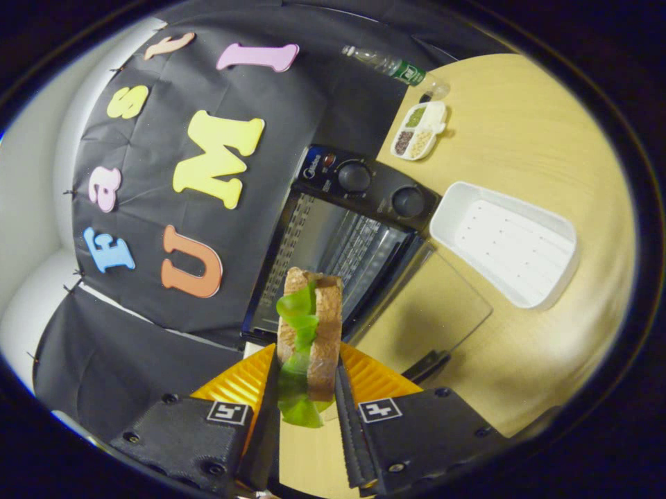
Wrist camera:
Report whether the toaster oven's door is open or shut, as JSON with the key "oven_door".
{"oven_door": "open"}
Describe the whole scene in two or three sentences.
A gripper with black and orange jaws holds a piece of bread with green leaves in front of a black toaster oven on a light wooden table. A white basket-like container, a small white divided dish and a clear plastic bottle are also on the table. Behind them, colorful letters are fixed to a black cloth backdrop.
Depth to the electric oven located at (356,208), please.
244 mm
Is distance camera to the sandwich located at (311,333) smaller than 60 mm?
no
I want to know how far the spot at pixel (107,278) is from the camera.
645 mm
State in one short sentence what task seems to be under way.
The gripper seems to be moving a sandwich into or out of the toaster oven.
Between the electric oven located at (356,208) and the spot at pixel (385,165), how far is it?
64 mm
